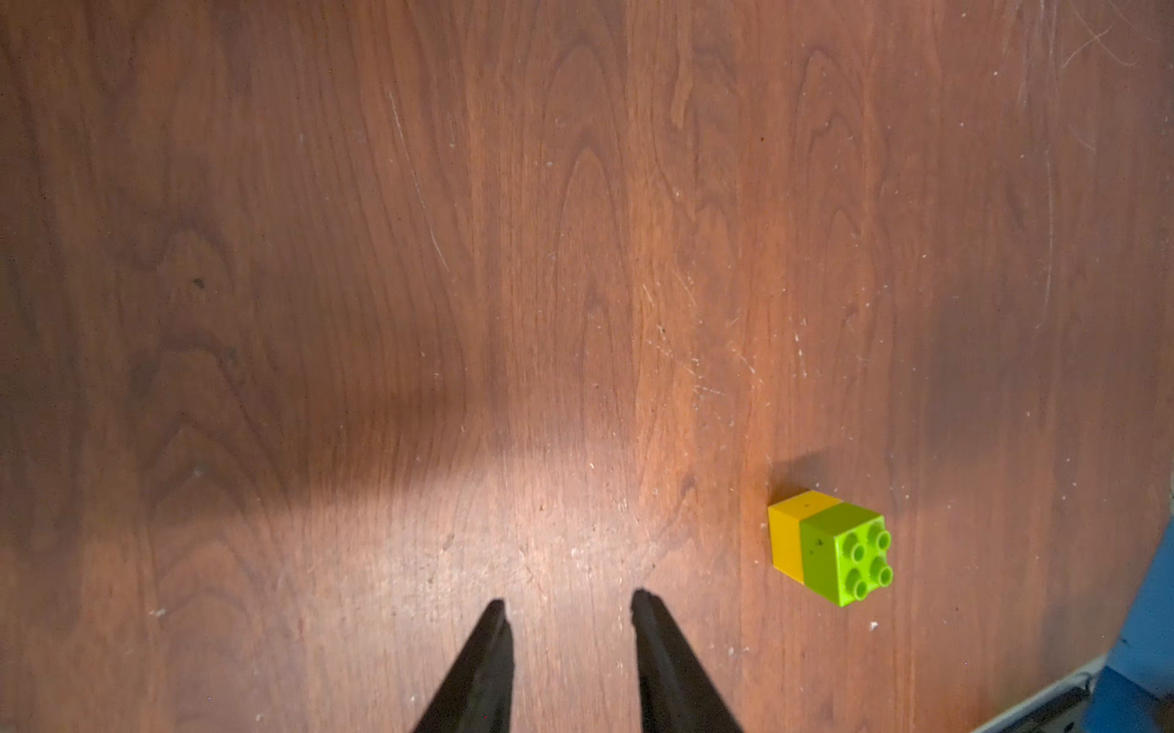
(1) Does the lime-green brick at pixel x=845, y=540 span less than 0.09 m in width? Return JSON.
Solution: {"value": true}
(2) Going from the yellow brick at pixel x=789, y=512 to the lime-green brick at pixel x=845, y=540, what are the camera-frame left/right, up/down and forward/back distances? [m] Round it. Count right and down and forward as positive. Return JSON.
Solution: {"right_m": 0.02, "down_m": 0.01, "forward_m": -0.02}
